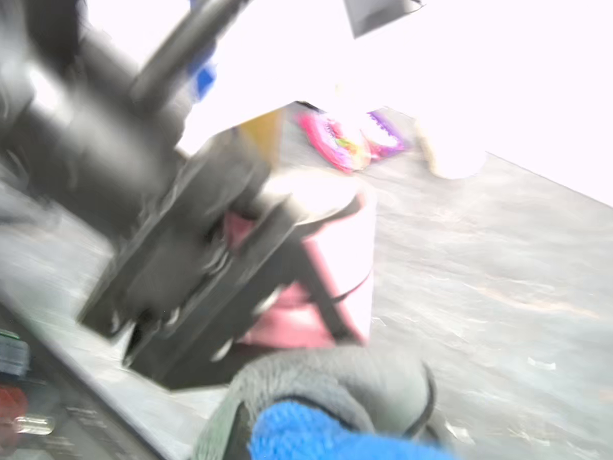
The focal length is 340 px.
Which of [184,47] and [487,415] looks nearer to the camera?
[184,47]

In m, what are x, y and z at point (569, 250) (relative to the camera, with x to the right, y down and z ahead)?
(0.400, 0.027, 0.588)

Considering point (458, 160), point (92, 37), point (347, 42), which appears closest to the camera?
point (92, 37)

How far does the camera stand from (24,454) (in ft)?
0.963

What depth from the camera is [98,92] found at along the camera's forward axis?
0.087m

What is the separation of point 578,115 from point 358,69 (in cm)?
72.3

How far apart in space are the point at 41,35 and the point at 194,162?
0.050m

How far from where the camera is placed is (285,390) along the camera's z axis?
0.269 feet

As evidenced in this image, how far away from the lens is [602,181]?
2.330 ft

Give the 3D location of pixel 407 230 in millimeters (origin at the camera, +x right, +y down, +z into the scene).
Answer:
(150, 0, 555)

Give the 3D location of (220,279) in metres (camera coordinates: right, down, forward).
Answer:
(-0.025, 0.013, 0.095)

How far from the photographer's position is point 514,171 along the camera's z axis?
2.260 feet

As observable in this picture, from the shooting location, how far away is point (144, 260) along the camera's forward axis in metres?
0.089

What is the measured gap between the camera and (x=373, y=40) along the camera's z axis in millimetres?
116

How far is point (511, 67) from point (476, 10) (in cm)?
11.6

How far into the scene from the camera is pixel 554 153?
718mm

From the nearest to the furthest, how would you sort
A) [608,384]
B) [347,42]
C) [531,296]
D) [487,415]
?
1. [347,42]
2. [487,415]
3. [608,384]
4. [531,296]

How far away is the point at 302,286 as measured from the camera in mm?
108

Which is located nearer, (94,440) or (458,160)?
(94,440)

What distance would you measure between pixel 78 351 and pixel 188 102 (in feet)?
1.250

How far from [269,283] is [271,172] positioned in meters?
0.030
